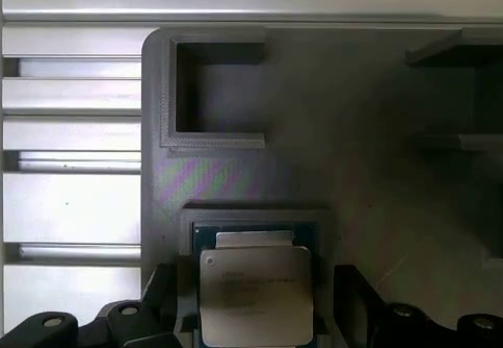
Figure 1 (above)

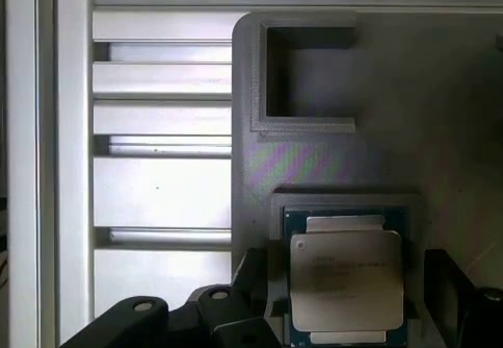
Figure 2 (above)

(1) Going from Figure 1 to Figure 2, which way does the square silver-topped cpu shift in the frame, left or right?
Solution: Right.
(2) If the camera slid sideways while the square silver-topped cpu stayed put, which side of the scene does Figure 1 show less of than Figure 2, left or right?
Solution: Left.
